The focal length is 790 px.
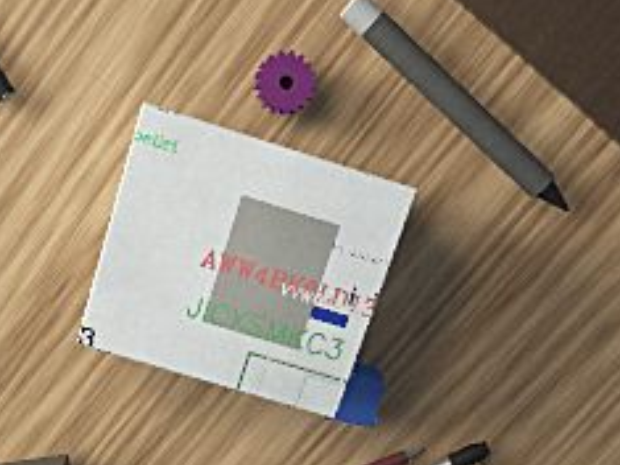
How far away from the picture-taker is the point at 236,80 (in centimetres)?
40.0

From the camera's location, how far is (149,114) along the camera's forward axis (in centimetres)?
33.0

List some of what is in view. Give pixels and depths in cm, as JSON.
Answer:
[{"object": "marker", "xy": [452, 99], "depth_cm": 39.9}, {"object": "plug", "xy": [452, 463], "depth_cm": 43.1}, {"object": "gear", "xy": [286, 72], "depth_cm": 38.3}, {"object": "block", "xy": [362, 397], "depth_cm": 40.1}, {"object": "box", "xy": [244, 262], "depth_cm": 34.3}]

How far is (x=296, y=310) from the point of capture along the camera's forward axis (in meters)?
0.348

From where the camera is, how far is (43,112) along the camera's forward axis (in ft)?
1.281

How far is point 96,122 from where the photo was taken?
0.394 metres
